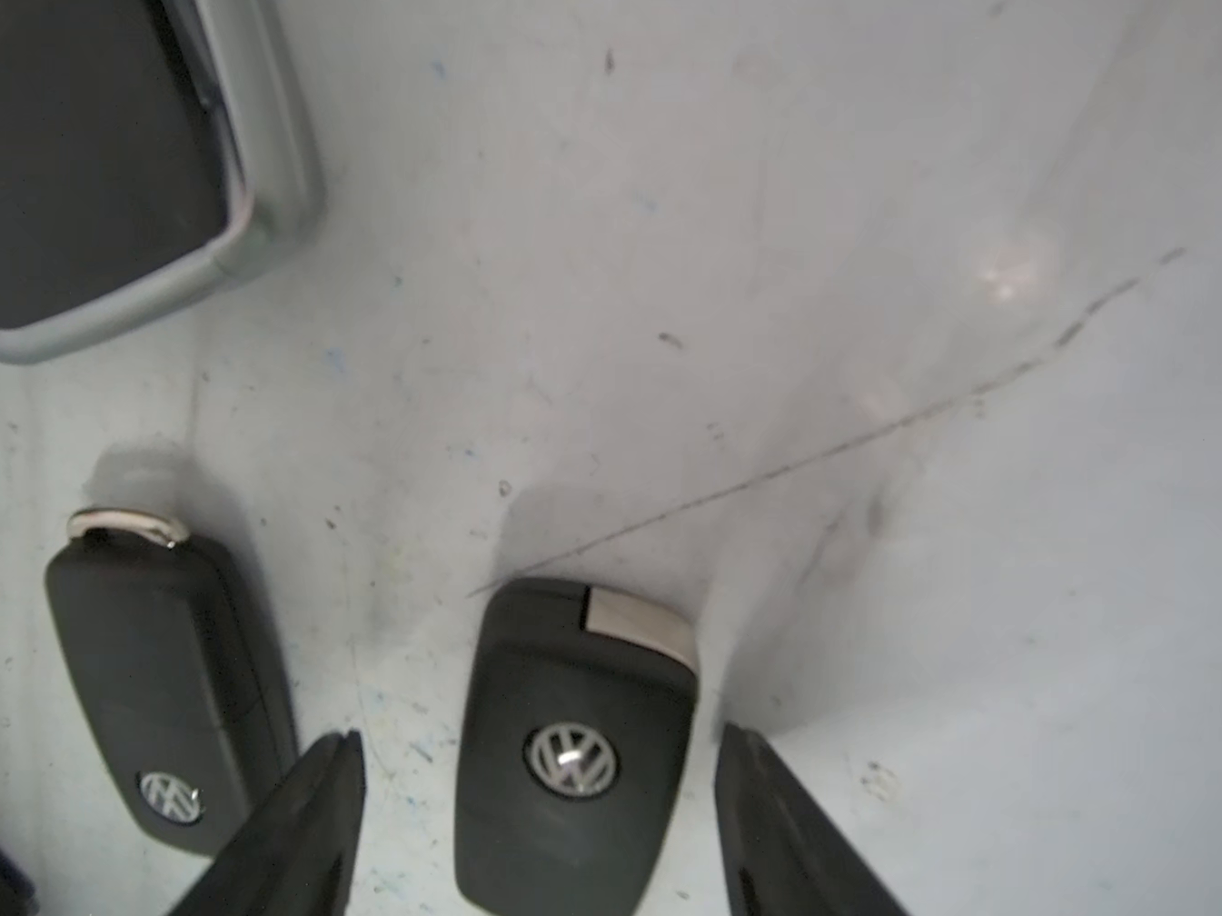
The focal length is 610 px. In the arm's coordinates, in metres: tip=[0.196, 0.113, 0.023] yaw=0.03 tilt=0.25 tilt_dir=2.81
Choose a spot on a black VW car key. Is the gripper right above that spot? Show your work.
Black VW car key: pixel (167, 643)
Where the gripper would land: (544, 763)
Gap right in the picture ≈ -0.063 m
Gap up in the picture ≈ 0.012 m
Picture right, in the arm's axes = (cos(yaw), sin(yaw)) = (cos(0.03), sin(0.03)) = (1.000, 0.030)
Picture up, in the arm's axes = (-sin(yaw), cos(yaw)) = (-0.030, 1.000)
Move = gap right * picture right + gap up * picture up = -0.063 * (1.000, 0.030) + 0.012 * (-0.030, 1.000) = (-0.063, 0.010) m
Goal = tip + move = (0.196, 0.113) + (-0.063, 0.010) = (0.133, 0.123) m
Length of the move = sqrt((-0.063)^2 + 0.010^2) = 0.064 m
Lined up (within 0.02 m)? 0.064 >= 0.02, so no
